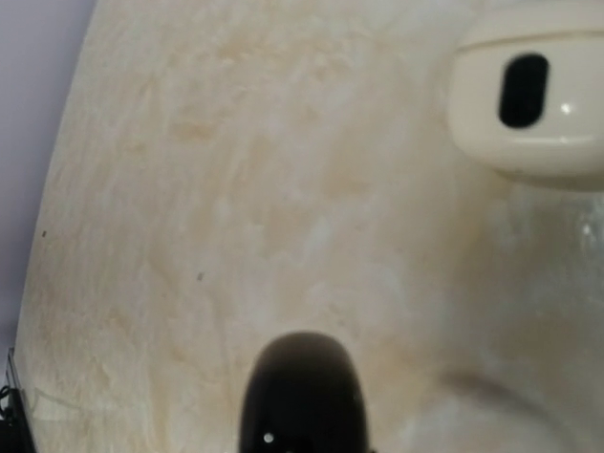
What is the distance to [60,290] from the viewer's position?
493mm

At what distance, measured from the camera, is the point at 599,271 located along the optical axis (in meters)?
0.107

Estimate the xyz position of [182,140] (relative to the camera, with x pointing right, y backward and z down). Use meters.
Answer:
(-0.077, -0.304, -0.055)

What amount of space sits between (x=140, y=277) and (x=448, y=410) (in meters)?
0.241

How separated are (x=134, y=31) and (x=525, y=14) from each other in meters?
0.441

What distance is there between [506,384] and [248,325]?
121 millimetres

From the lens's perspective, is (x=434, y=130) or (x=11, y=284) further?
(x=11, y=284)

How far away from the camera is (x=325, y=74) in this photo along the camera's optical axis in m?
0.203

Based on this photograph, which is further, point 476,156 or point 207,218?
point 207,218

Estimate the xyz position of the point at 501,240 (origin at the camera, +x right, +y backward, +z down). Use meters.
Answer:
(0.055, -0.129, 0.004)

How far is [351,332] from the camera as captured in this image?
0.542ft

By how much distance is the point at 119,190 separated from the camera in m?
0.386

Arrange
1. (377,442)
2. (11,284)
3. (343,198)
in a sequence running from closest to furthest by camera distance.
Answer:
(377,442), (343,198), (11,284)

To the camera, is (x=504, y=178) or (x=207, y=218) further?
(x=207, y=218)

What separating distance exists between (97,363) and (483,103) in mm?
350

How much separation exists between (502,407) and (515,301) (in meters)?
0.028

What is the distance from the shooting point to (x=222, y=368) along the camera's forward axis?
8.74 inches

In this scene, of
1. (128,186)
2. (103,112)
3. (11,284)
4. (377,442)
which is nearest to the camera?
(377,442)

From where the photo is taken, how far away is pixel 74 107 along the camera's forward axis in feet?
2.047

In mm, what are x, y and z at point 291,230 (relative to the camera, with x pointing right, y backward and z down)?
(-5, -201, 2)

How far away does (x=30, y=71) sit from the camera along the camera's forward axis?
68.3 centimetres

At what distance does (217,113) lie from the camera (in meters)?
0.274

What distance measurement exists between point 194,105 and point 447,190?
0.664 ft
